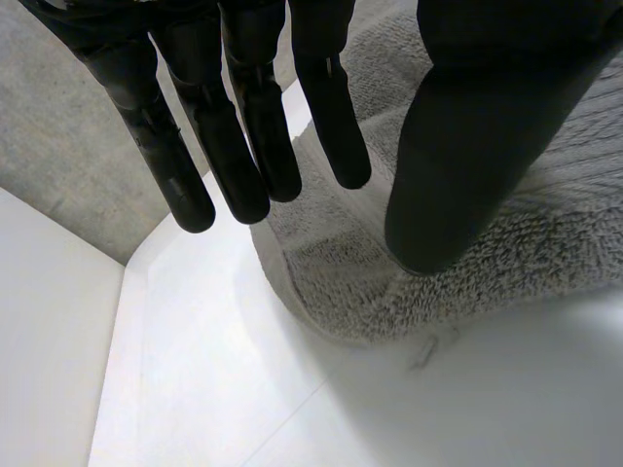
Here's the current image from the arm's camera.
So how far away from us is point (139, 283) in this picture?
approximately 51.7 centimeters

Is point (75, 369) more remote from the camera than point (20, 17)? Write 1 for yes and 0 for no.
0

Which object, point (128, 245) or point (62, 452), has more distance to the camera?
point (128, 245)

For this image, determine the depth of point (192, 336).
approximately 31.5 centimeters

